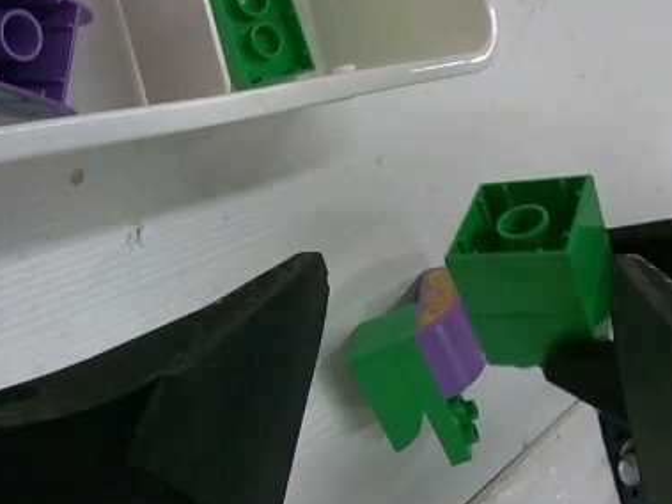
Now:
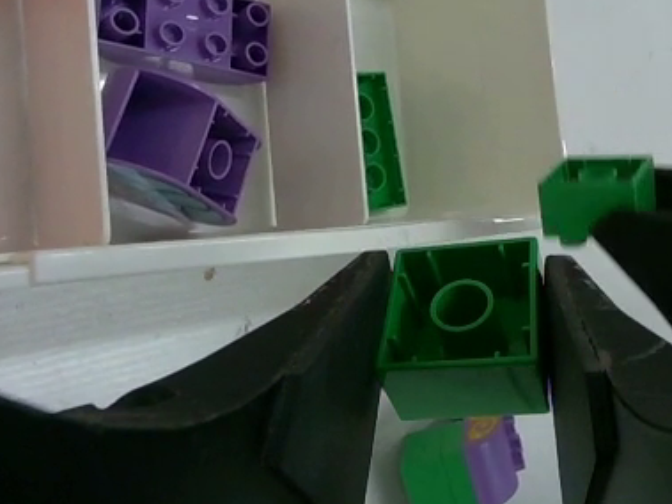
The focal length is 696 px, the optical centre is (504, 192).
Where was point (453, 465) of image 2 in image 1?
[405, 354]
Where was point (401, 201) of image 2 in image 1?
[308, 65]
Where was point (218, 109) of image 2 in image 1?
out of view
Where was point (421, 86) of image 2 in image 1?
out of view
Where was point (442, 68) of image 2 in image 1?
out of view
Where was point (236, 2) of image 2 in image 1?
out of view
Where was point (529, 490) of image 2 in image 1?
hidden
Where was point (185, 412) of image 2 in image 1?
on the gripper
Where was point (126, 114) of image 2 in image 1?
out of view
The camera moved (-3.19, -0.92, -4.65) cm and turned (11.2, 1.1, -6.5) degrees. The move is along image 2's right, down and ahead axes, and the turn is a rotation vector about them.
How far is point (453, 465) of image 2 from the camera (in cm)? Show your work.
Match in image 1: (405, 354)
Lens distortion: small
Without the rotation = (405, 354) rotated by (-11.2, -1.1, 6.5) degrees = (357, 492)
Shift in x = 357 - 453 = -96 px
Pixels from centre = 357 - 504 = -147 px
Depth = (focal length · move right - pixels from centre · move ahead) / shift = (696 · (-3.19) - (-147) · (-4.65)) / (-96) = (-2220.24 - 683.55) / (-96) = -2903.79 / (-96) = 30.2 cm
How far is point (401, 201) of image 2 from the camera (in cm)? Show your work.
Match in image 1: (308, 65)
Lens distortion: small
Without the rotation = (308, 65) rotated by (-11.2, -1.1, 6.5) degrees = (305, 180)
Shift in x = 305 - 401 = -96 px
Pixels from centre = 305 - 504 = -199 px
Depth = (focal length · move right - pixels from centre · move ahead) / shift = (696 · (-3.19) - (-199) · (-4.65)) / (-96) = (-2220.24 - 925.35) / (-96) = -3145.59 / (-96) = 32.8 cm
